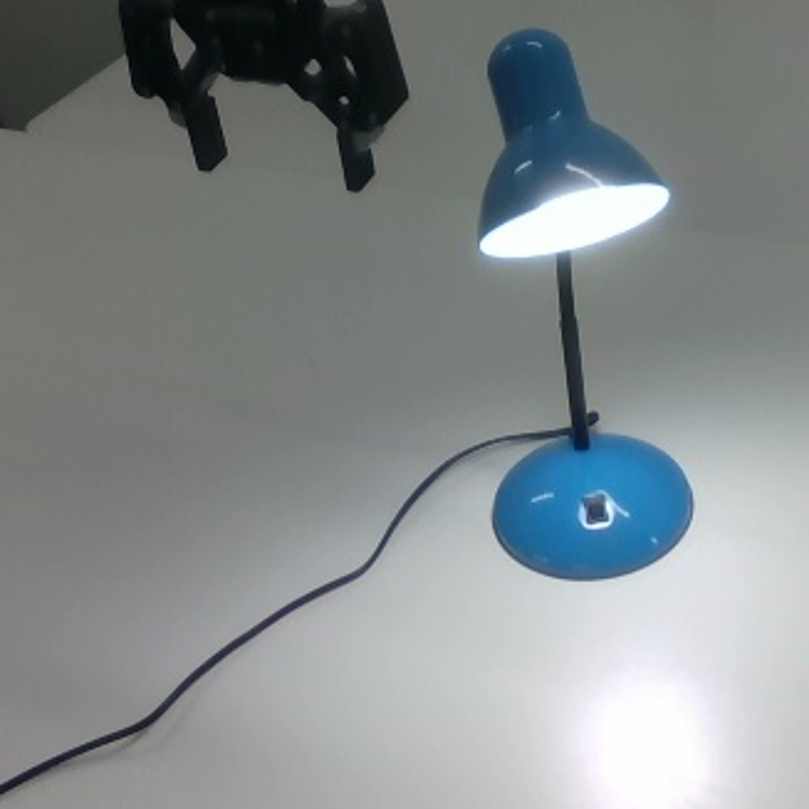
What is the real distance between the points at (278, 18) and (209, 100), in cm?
9.4
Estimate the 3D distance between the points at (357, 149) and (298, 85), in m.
0.05
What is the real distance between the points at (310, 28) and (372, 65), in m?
0.04
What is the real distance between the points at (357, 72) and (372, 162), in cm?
5.9
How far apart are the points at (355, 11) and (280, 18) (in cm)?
3.9
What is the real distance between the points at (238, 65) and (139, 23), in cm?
5.8
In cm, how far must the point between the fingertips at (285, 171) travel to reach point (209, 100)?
5.7
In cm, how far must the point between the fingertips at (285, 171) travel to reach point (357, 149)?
5.8
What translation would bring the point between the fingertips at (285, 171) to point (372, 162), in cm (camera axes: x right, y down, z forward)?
4.9, -0.3, -3.2
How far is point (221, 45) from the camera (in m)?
0.75
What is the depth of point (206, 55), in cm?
76.3
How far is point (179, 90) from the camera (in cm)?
79.3
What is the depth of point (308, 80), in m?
0.75
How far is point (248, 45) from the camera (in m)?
0.75
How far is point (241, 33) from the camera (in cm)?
75.5
